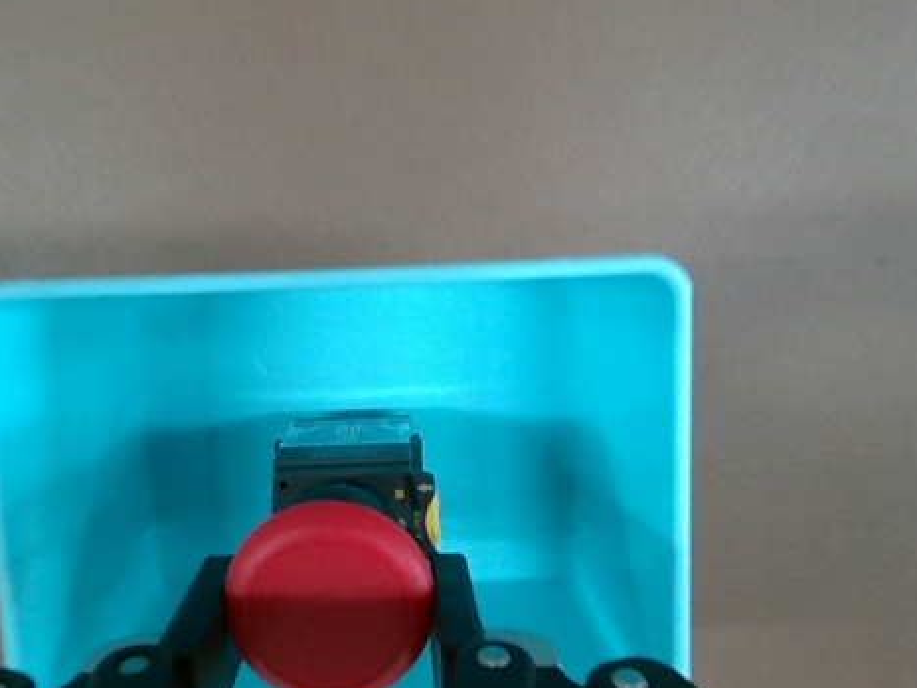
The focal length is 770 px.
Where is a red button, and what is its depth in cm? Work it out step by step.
Pixel: (331, 600)
Opposite edges: (226, 602), (433, 602)
Apparent span = 433 - 226 = 207 px
True span ~ 3.7 cm
Distance = focal length * true span / apparent span = 770 * 3.7 / 207 = 13.8 cm
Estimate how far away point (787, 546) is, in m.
0.228
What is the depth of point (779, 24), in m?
0.210
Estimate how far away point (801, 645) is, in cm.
23.1
